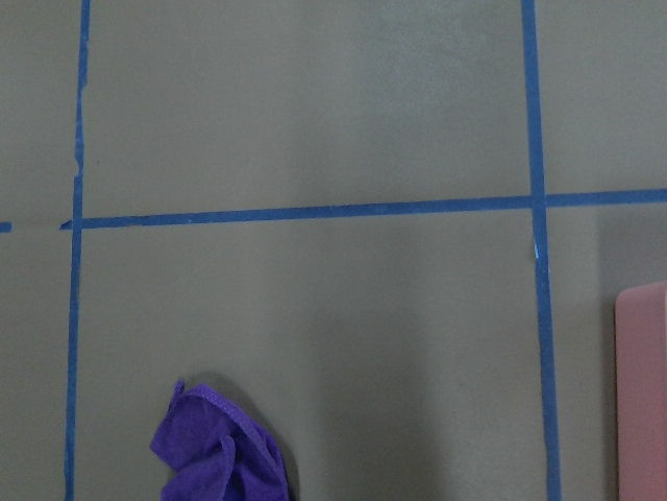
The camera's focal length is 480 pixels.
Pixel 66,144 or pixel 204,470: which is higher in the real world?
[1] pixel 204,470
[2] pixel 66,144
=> [1]
